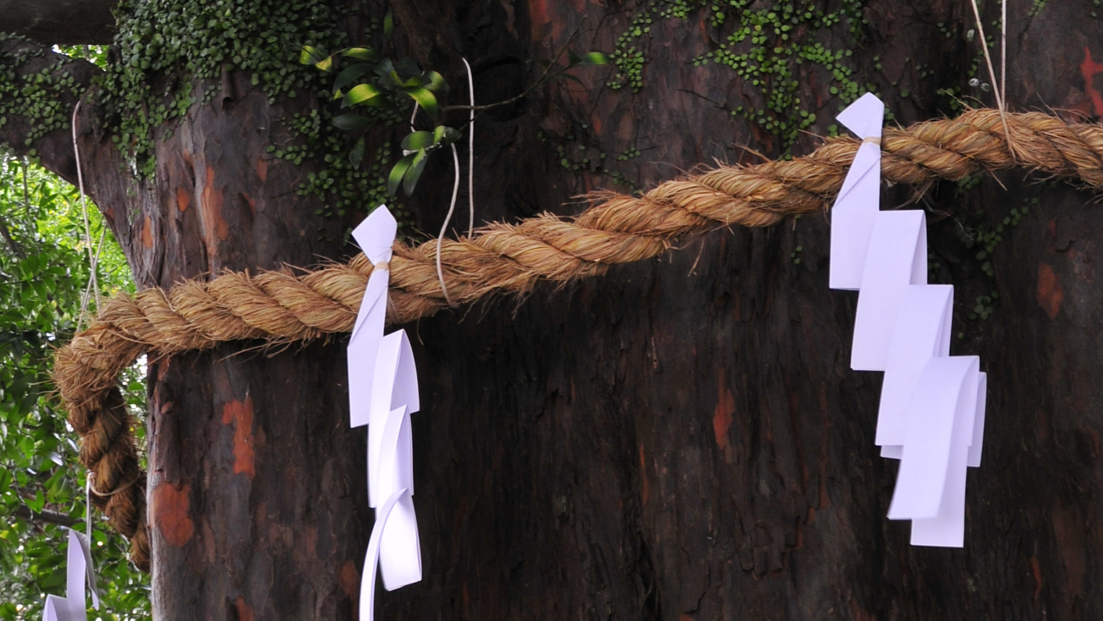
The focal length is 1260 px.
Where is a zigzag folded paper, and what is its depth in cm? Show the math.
Location: (905, 346)
Edges: (852, 106), (956, 545)
Span in pixels = √((956 − 852)² + (545 − 106)²) = 451 px
Actual span ≈ 52.8 cm
Distance from the camera = focal length × actual span / span in pixels = 1260 × 52.8 / 451 = 147.5 cm
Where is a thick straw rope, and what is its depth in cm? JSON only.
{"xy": [660, 233], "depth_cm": 166.9}
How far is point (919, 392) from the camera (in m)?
1.448
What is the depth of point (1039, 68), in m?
1.793
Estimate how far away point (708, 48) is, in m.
1.845
